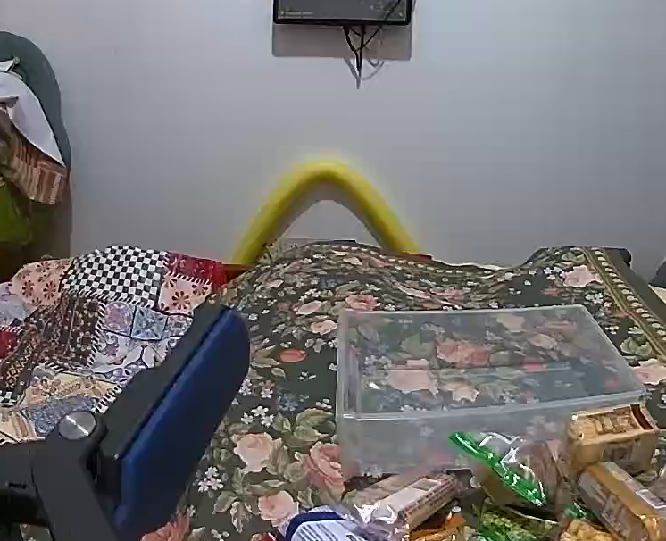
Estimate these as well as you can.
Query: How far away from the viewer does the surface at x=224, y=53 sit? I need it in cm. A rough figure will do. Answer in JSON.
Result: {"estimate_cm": 153}
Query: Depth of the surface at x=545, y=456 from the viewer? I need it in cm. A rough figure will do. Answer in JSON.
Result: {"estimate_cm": 36}
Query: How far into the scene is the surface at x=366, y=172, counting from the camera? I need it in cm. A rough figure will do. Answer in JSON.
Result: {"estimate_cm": 165}
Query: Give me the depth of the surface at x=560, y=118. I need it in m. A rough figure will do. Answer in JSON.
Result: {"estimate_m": 1.54}
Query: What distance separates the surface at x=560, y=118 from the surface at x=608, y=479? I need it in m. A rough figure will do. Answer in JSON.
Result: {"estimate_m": 1.44}
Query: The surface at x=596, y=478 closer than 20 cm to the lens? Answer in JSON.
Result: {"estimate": false}
